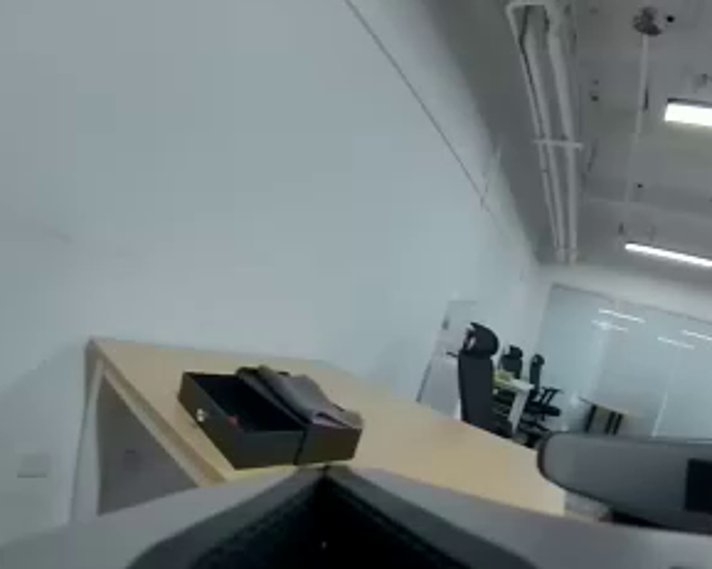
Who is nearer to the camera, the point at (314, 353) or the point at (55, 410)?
The point at (55, 410)

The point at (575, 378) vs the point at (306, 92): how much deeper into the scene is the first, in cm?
316.6 cm

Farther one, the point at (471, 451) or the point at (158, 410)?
The point at (471, 451)

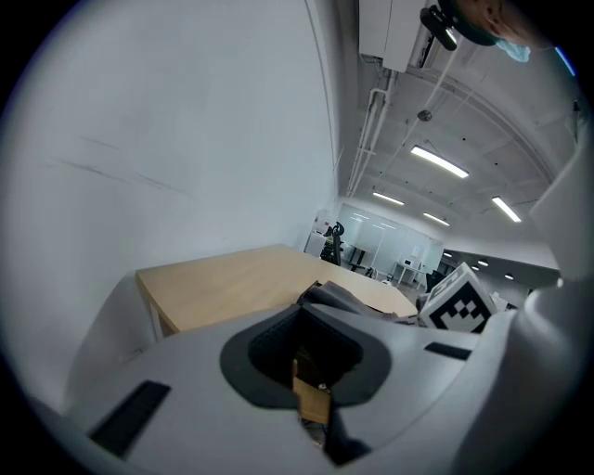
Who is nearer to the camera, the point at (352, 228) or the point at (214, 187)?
The point at (214, 187)

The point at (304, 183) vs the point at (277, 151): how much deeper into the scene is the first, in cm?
56.7 cm

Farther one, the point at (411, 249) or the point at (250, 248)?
The point at (411, 249)

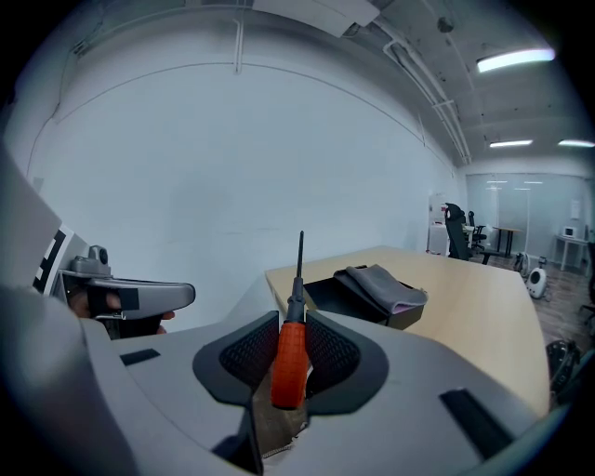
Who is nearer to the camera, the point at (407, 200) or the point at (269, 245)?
The point at (269, 245)

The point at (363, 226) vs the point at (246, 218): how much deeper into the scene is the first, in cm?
31.3 cm

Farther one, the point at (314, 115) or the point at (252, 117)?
The point at (314, 115)

